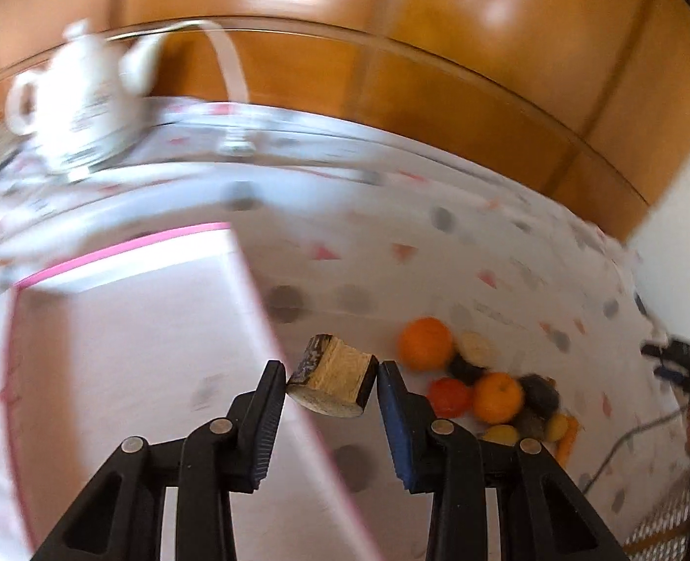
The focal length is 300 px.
Operator: In terms of distance to the camera, which is greater: the spot at column 361, row 275 or the cut fruit chunk located at column 332, row 382?
Robot: the spot at column 361, row 275
Operator: Depth estimate for the spot at column 555, row 194, please. [cm]
Robot: 45.8 cm
Operator: Tell me whether the spot at column 103, row 98 is closer to the camera than the spot at column 182, row 120.
Robot: yes
